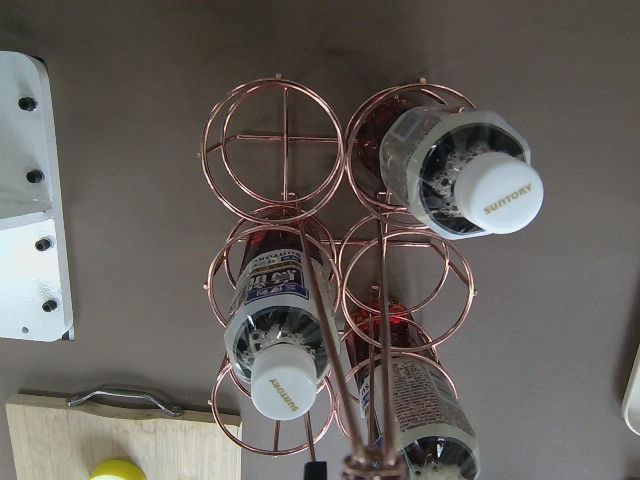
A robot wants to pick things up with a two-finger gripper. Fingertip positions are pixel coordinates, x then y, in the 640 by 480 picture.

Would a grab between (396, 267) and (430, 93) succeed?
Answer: No

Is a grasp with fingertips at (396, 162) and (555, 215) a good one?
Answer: Yes

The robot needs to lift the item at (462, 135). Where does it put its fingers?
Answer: [[421, 248], [501, 107]]

